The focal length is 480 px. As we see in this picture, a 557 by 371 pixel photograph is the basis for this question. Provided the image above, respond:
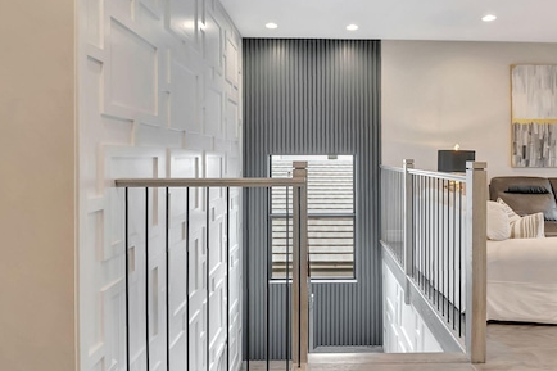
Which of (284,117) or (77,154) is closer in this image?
(77,154)

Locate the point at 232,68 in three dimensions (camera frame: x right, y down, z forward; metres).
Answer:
(-0.49, -1.28, 5.20)

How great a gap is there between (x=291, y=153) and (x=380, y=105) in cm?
129

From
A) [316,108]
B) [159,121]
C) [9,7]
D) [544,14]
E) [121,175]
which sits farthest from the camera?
[316,108]

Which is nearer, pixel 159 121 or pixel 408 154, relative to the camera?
pixel 159 121

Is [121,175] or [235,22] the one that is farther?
[235,22]

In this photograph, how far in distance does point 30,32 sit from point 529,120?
5771mm

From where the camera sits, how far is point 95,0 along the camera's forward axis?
2.05 meters

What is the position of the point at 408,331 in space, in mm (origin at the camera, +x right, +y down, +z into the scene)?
(1174, 1308, 4276)

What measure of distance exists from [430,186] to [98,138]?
2.48 meters

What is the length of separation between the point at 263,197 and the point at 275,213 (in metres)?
0.28

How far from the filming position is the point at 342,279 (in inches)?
239

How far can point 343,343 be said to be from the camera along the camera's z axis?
597 cm

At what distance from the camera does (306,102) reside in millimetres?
5959

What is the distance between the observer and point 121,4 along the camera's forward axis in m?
2.29

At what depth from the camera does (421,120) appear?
598 cm

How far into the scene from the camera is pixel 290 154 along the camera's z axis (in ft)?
19.8

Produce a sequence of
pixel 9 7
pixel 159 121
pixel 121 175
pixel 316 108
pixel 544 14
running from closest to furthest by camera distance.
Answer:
pixel 9 7, pixel 121 175, pixel 159 121, pixel 544 14, pixel 316 108

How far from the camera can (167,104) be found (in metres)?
2.98

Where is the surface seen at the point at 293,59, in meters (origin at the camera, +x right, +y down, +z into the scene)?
(0.19, -1.59, 5.93)

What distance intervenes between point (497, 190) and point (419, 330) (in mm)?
2614

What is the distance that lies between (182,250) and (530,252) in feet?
7.45

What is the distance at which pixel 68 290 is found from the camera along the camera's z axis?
2000mm
